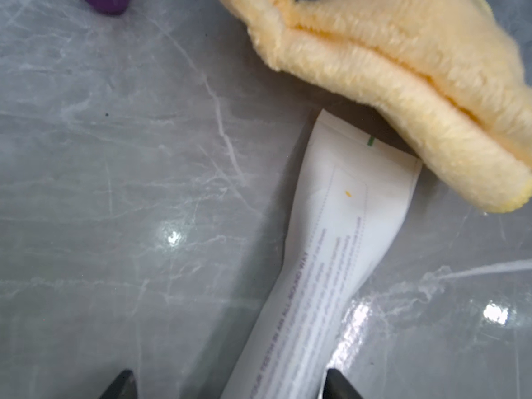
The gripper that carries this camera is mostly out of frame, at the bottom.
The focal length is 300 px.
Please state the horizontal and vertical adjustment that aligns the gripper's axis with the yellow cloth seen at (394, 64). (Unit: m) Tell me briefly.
The offset is 0.054 m right and 0.084 m up.

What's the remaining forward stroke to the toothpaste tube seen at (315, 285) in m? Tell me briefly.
Around 0.018 m forward.

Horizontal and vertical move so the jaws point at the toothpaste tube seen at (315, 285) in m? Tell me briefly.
You'd go 0.027 m right and 0.022 m up.

